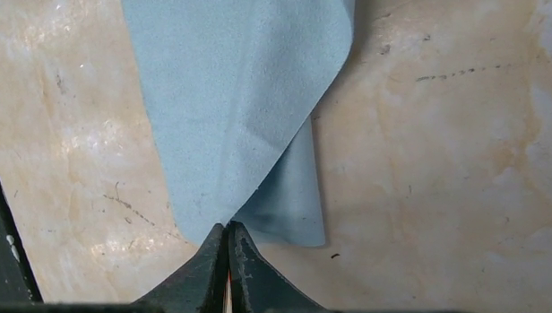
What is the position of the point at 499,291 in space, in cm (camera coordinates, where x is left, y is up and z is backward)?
(-7.1, -4.3, -12.8)

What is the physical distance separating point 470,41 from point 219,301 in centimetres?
10.0

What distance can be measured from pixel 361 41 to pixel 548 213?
75mm

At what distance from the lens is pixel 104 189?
7.22 inches

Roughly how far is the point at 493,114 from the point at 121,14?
0.465 ft

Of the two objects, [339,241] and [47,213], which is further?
[47,213]

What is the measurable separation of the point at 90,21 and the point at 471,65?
0.491ft

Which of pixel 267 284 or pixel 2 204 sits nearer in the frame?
pixel 267 284

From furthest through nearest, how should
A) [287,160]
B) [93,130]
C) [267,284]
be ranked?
[93,130] → [287,160] → [267,284]

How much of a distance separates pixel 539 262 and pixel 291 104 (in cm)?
9.1

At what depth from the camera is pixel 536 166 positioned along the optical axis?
11.8 centimetres

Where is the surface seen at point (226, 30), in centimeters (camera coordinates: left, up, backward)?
(1.9, 4.6, -14.4)

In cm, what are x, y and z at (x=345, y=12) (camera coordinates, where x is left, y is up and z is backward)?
(-2.1, 4.4, -12.4)

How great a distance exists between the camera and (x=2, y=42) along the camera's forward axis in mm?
190

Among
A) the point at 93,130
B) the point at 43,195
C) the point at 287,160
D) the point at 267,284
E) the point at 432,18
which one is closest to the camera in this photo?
the point at 267,284

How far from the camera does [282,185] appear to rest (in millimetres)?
143

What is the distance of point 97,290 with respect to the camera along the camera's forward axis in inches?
7.92

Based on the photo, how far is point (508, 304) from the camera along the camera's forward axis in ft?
0.418

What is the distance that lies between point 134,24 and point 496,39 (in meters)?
0.129

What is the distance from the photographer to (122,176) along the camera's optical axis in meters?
0.177

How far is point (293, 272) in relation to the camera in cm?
15.4

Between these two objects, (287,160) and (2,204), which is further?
(2,204)

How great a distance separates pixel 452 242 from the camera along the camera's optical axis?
5.12 inches
